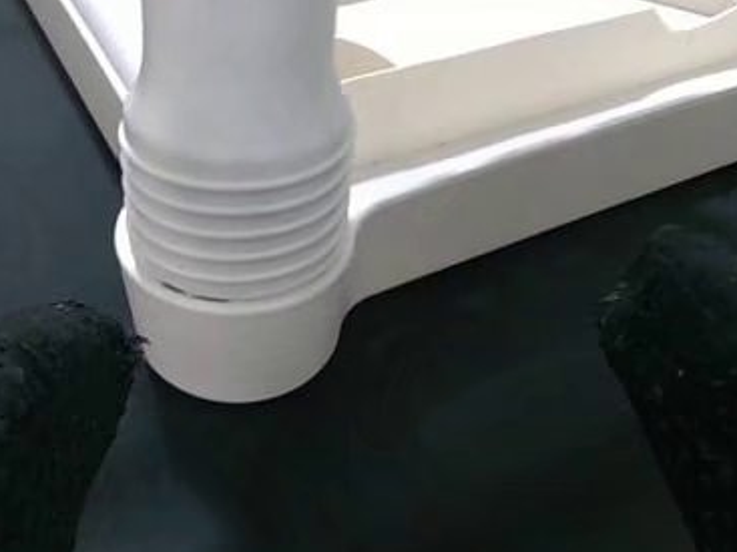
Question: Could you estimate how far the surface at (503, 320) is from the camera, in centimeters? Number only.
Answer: 22.3

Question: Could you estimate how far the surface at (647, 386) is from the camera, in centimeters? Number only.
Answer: 9.4

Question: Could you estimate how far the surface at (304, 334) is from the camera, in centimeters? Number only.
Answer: 18.4

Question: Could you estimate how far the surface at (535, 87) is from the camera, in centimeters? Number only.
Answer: 26.4

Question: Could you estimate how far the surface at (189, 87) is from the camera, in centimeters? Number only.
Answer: 14.2

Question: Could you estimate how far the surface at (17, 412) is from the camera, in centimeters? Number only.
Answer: 7.1

